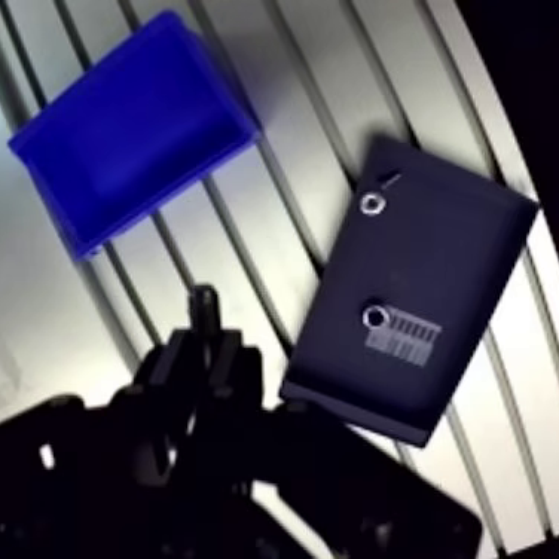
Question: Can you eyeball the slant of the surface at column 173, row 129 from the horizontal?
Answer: 2°

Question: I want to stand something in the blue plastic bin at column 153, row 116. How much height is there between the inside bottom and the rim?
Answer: 6.9 centimetres

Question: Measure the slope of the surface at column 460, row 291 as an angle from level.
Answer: 2°

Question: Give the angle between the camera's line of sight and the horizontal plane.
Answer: 74°

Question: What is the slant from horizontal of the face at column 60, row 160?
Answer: 61°

